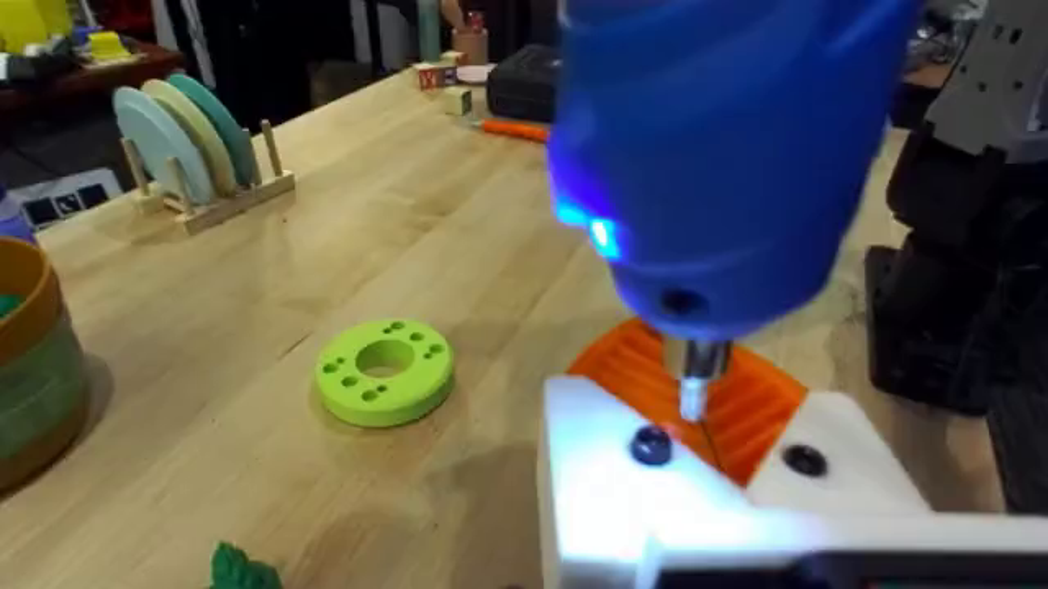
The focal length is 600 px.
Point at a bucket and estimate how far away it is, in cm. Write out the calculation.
Pixel: (25, 385)
Edges: (45, 256), (45, 468)
Apparent span = 468 - 256 = 212 px
Real span ~ 11.9 cm
Distance from the camera = focal length * real span / apparent span = 600 * 11.9 / 212 = 33.7 cm
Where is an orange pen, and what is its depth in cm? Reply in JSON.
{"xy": [516, 126], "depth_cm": 77.1}
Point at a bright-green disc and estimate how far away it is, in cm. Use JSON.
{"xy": [385, 368], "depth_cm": 40.8}
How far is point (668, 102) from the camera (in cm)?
6.5
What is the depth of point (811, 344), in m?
0.446
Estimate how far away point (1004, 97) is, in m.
0.325
